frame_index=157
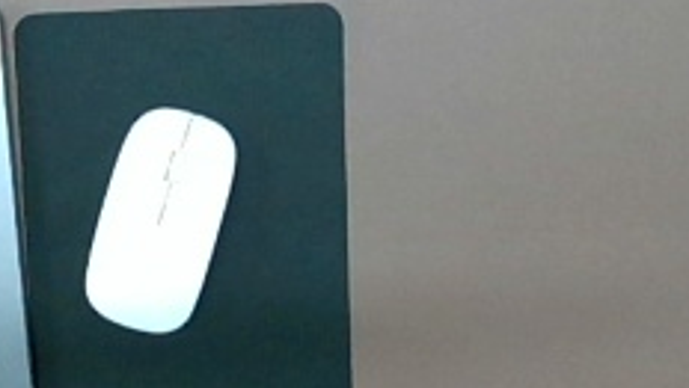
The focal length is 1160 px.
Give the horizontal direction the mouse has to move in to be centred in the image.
Right.
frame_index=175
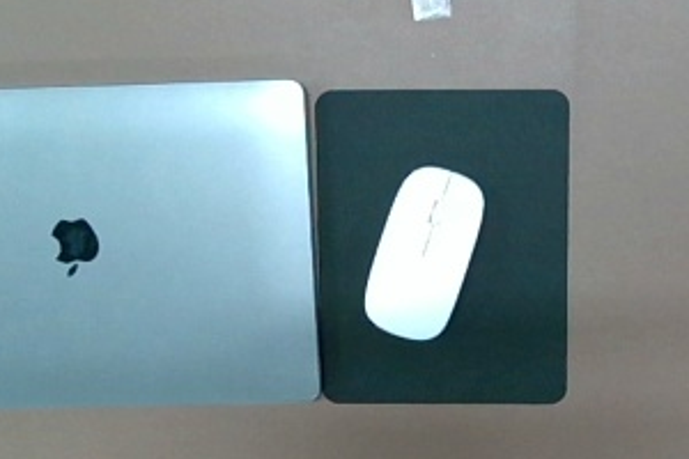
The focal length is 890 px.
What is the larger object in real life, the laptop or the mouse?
The laptop.
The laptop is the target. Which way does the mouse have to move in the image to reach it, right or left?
Left.
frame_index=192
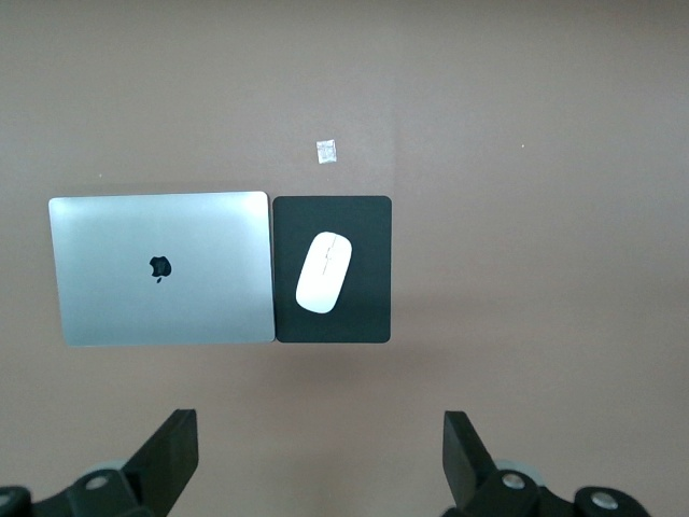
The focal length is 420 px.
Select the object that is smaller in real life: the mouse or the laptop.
The mouse.
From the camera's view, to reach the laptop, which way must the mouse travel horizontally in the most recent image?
Left.
